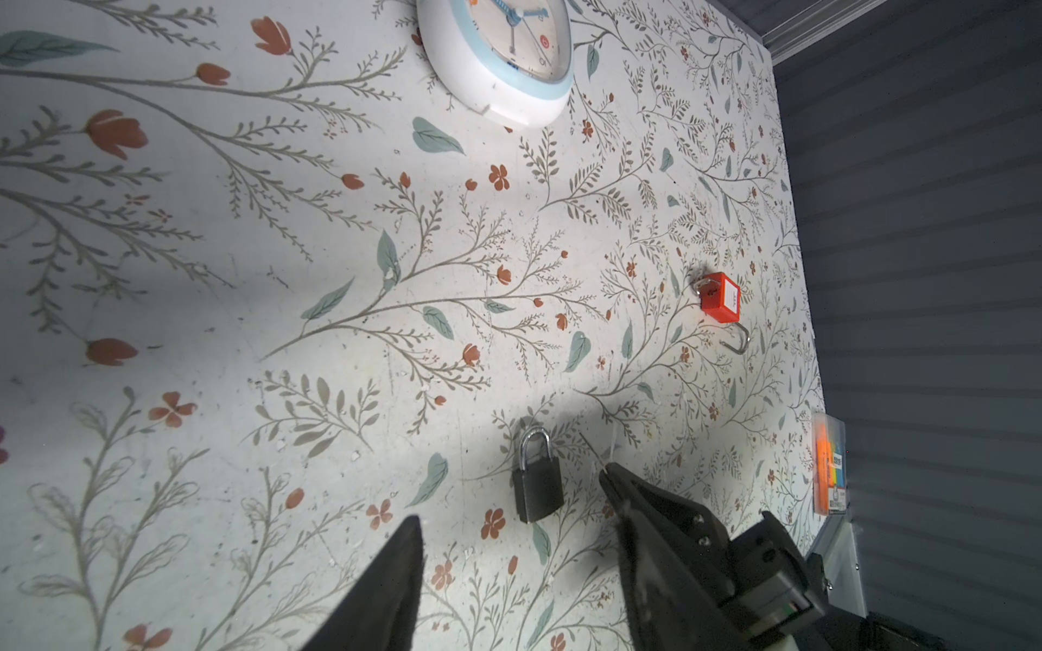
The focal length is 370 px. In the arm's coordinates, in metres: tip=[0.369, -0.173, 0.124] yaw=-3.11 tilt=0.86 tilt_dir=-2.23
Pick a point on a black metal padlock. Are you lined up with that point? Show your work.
Black metal padlock: pixel (537, 478)
Going straight down, the gripper lands at: (385, 467)
Gap right in the picture ~ 0.089 m
Gap up in the picture ~ -0.015 m
Picture right, in the arm's axes = (cos(yaw), sin(yaw)) = (cos(-3.11), sin(-3.11)) = (-1.000, -0.032)
Picture up, in the arm's axes = (-sin(yaw), cos(yaw)) = (0.032, -1.000)
Move = gap right * picture right + gap up * picture up = 0.089 * (-1.000, -0.032) + (-0.015) * (0.032, -1.000) = (-0.089, 0.012) m
Target = tip + move = (0.369, -0.173) + (-0.089, 0.012) = (0.280, -0.161) m
Length of the move = sqrt((-0.089)**2 + 0.012**2) = 0.090 m
Lined up (within 0.02 m)? 0.090 >= 0.02, so no
